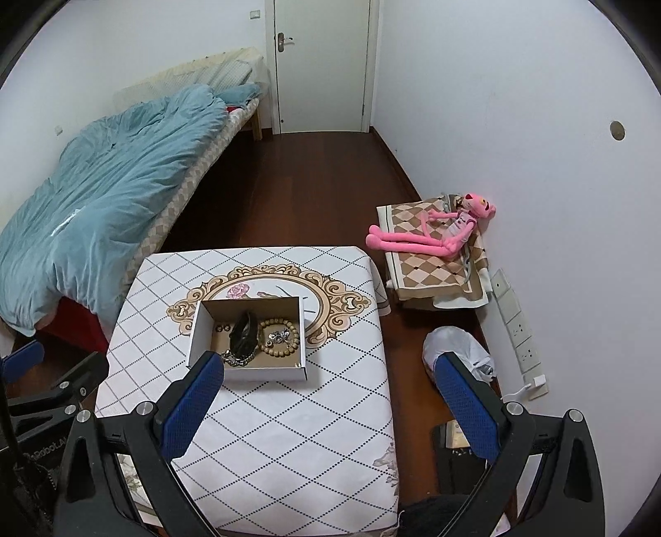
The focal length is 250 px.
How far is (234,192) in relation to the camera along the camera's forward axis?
1.497 m

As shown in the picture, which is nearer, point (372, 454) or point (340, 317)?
point (372, 454)

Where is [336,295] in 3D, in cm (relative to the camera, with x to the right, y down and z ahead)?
(1.5, 2.9, 49.3)

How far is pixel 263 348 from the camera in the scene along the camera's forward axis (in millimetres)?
414

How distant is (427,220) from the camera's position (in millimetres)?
952

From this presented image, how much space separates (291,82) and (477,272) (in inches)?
84.46

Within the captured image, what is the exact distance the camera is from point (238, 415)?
13.64 inches

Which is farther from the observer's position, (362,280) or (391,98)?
(391,98)

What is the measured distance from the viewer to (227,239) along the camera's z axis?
1225 mm

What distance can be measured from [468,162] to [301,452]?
1068 mm

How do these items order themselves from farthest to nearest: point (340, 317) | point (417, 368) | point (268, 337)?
point (417, 368) → point (340, 317) → point (268, 337)

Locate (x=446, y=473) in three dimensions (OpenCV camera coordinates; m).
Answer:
(0.375, 0.614, 0.576)

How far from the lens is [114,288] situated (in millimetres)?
438

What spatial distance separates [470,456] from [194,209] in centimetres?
184.4

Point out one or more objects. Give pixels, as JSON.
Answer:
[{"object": "bracelet", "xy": [294, 339]}]

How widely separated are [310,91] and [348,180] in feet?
3.629

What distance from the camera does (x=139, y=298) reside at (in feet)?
1.544

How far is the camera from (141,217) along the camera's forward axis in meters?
0.552
